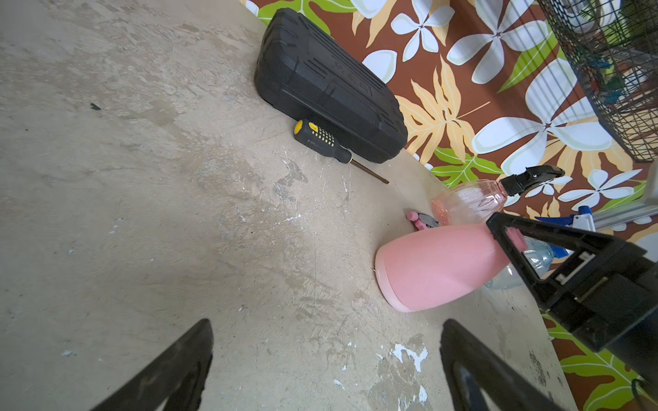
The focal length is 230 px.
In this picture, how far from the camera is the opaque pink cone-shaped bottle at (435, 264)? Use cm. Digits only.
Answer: 23.7
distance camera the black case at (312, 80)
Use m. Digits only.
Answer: 0.276
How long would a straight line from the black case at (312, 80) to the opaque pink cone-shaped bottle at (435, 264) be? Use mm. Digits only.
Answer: 239
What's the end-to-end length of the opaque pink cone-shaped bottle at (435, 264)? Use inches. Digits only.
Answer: 5.0
